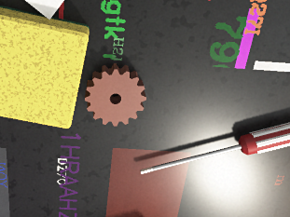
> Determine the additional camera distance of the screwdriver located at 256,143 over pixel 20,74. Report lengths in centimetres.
6.2
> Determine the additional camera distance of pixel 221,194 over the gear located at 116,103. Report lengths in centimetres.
6.4
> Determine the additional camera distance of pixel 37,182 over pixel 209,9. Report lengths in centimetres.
4.2
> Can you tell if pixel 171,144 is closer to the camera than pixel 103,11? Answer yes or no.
No
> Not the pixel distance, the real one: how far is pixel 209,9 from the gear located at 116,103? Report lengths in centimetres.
9.2
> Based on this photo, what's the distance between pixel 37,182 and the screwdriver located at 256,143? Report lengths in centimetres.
18.3
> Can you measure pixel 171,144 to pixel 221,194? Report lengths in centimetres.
7.1
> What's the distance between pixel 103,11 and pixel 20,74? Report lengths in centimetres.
7.3
